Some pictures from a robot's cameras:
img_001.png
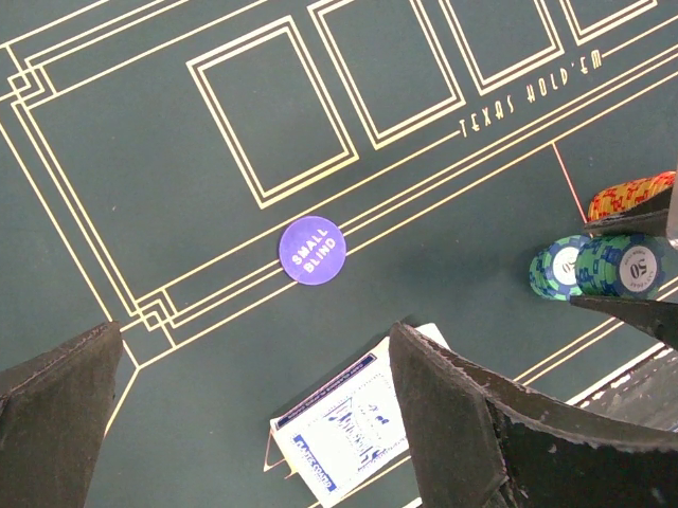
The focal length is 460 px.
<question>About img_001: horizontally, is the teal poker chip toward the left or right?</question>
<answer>right</answer>
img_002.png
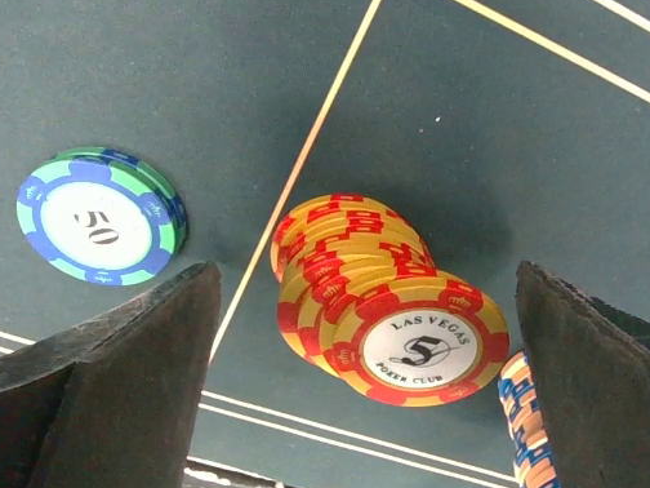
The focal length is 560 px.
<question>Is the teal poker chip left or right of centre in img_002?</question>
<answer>left</answer>
